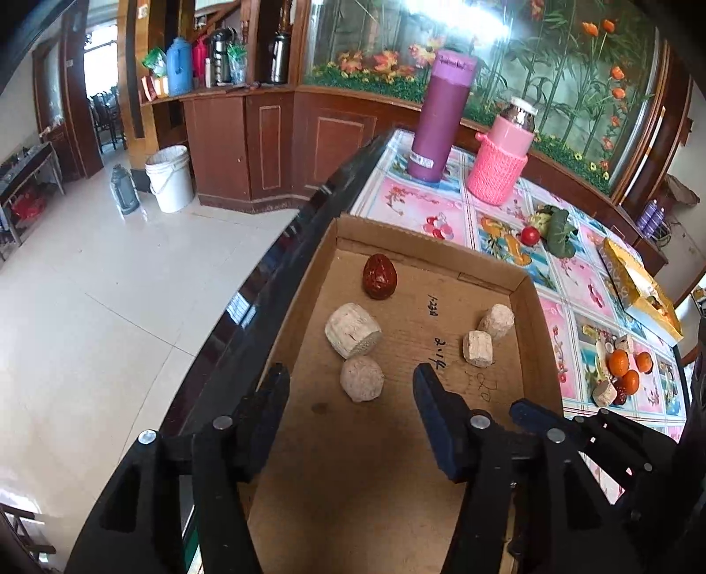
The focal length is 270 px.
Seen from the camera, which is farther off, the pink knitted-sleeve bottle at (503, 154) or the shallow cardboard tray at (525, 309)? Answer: the pink knitted-sleeve bottle
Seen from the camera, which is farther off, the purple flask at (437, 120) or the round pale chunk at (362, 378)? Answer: the purple flask
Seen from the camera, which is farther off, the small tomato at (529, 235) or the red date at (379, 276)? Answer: the small tomato
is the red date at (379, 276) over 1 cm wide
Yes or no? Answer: yes
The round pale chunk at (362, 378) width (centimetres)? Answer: 2.7 cm
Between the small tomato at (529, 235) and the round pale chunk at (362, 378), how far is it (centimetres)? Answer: 33.1 cm
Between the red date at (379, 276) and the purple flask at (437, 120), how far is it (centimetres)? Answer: 28.4 cm
